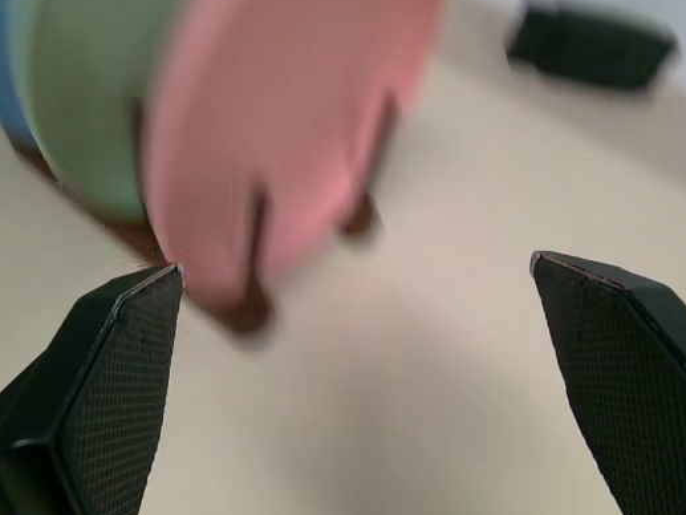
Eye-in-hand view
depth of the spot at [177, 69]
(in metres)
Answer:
0.153
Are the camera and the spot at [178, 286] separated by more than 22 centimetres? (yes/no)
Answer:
No
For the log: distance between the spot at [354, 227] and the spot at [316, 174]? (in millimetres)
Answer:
56
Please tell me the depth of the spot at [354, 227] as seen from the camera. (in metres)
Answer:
0.327
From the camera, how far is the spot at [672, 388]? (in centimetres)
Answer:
6.7
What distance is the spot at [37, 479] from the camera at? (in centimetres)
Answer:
5.5
